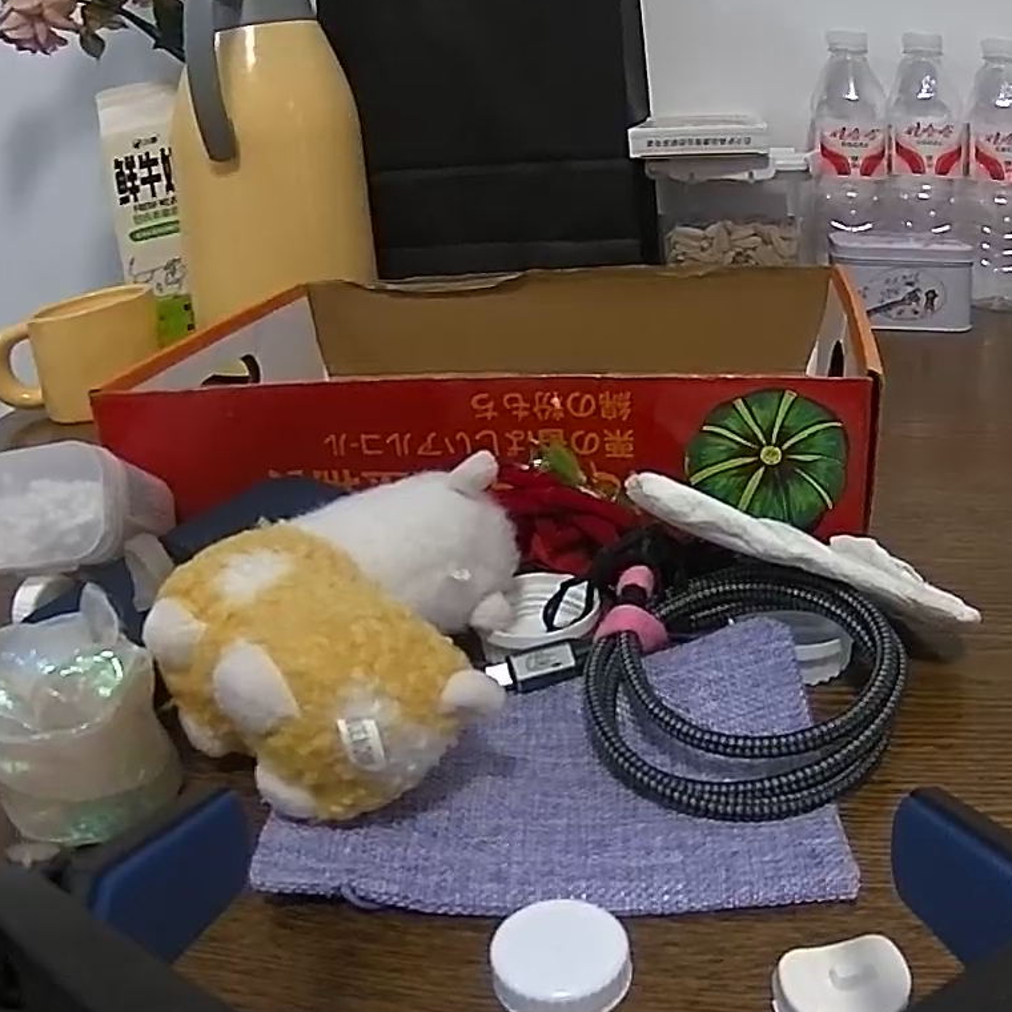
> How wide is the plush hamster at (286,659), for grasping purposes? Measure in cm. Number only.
5.0
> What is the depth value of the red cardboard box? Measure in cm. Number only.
33.5
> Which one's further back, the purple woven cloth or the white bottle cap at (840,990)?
purple woven cloth
